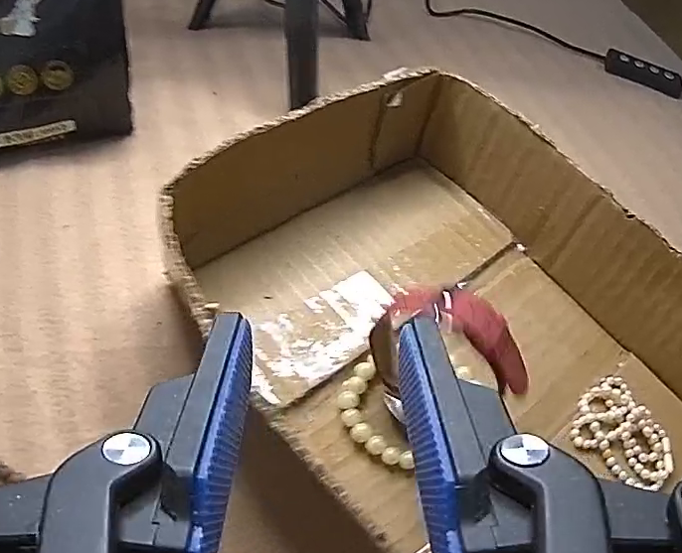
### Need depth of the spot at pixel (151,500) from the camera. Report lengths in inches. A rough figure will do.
About 3in

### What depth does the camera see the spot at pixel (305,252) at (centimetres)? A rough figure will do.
About 29cm

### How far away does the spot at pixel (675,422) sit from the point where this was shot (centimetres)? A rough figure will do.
About 26cm

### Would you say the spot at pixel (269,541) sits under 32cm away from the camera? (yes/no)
Yes

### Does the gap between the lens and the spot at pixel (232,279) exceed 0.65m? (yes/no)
No

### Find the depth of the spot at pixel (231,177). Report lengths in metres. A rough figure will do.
About 0.25m

